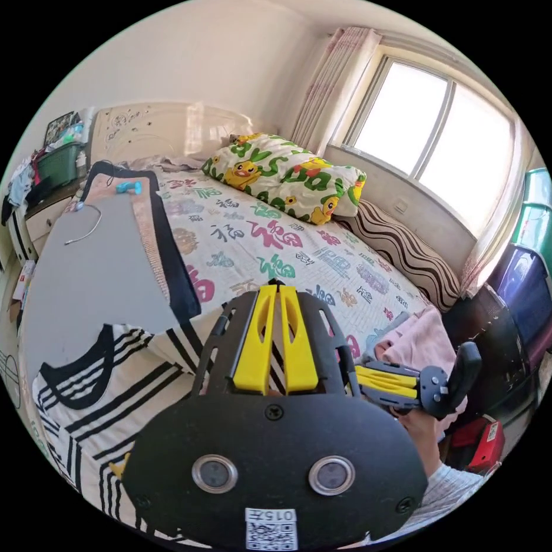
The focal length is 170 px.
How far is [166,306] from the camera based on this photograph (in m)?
0.34

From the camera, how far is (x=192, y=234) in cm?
57.9

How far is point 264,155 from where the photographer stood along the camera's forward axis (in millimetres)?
1050

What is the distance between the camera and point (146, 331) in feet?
0.91

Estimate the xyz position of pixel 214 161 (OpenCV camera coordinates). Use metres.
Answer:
(-0.483, -0.898, 1.077)

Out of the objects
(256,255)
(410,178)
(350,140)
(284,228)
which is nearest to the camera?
(256,255)

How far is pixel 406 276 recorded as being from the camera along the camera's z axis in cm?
97.1

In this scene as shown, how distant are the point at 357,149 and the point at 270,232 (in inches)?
66.53

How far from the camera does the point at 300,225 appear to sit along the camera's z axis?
0.92m

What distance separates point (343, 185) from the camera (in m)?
0.94

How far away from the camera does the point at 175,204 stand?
722 mm

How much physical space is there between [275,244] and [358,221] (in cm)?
86.5

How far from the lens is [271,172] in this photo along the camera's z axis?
1018 millimetres

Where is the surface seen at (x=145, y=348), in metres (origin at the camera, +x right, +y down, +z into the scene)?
(-0.256, 0.138, 0.244)

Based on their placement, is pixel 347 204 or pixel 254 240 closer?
pixel 254 240

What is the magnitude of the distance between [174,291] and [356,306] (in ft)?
1.89

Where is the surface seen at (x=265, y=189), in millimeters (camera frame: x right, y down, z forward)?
(-68, -571, 1013)

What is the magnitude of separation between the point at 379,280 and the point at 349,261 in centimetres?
19.9

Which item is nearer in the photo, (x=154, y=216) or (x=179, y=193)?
(x=154, y=216)

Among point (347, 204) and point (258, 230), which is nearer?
point (258, 230)

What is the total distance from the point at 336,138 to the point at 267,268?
1.94 metres

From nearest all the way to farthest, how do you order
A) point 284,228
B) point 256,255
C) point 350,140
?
point 256,255, point 284,228, point 350,140

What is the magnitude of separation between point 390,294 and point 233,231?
80.1cm
